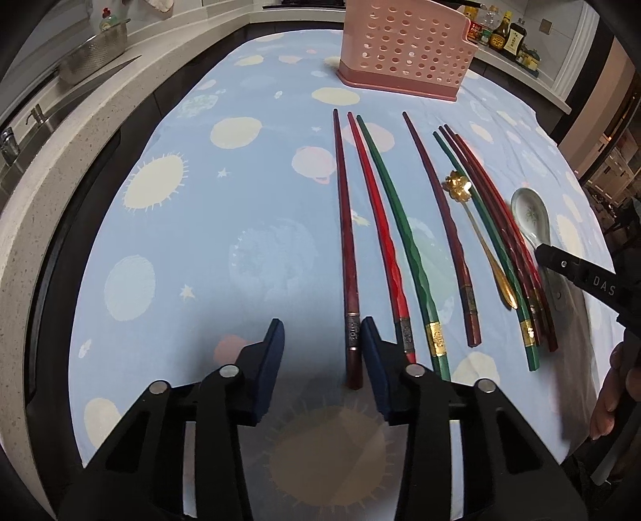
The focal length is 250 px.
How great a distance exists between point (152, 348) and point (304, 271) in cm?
10.4

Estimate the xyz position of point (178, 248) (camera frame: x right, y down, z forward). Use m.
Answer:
(-0.093, -0.007, 0.142)

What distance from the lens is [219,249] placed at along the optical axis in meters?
0.144

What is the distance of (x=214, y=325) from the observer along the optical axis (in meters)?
0.123

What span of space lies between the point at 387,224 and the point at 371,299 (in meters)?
0.052

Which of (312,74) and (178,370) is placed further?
(312,74)

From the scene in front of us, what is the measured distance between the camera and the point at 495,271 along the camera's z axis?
14.9 centimetres

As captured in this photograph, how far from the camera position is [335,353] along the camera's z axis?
0.398ft

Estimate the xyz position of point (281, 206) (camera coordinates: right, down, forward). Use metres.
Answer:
(-0.026, -0.035, 0.160)

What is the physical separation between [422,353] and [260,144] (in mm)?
196

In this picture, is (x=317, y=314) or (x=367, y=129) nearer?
(x=317, y=314)

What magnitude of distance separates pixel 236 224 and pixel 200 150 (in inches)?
3.76

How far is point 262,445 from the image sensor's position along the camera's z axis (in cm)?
9.6

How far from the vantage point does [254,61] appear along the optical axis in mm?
278

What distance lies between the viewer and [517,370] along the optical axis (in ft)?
0.384

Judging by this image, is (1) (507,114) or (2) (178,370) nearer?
(2) (178,370)

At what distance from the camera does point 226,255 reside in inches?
5.60

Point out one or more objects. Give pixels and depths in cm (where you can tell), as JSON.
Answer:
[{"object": "gold flower-headed spoon", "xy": [457, 186], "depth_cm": 17.2}, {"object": "pink perforated utensil holder", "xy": [405, 48]}, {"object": "blue patterned tablecloth", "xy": [240, 240], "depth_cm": 14.7}]
